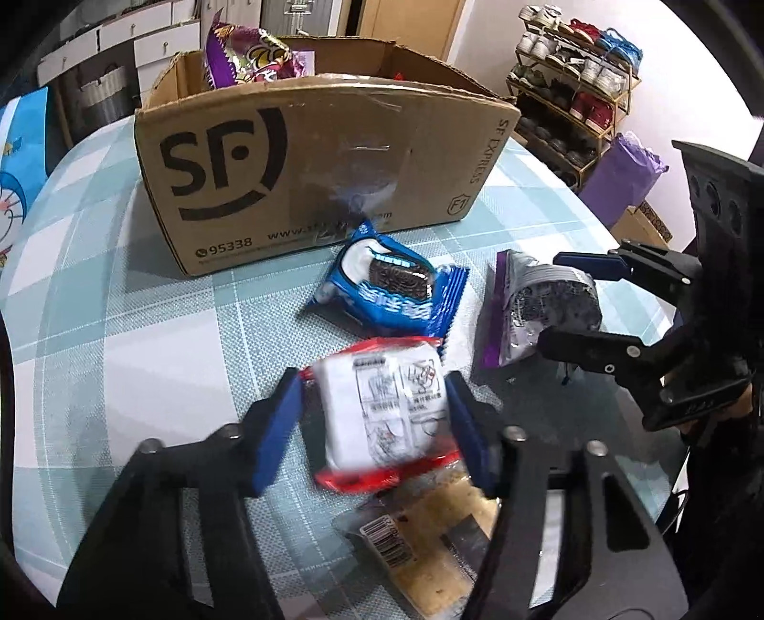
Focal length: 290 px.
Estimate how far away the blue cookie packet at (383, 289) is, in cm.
14.0
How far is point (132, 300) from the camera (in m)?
0.132
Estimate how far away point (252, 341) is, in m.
0.137
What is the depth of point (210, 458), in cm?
6.2
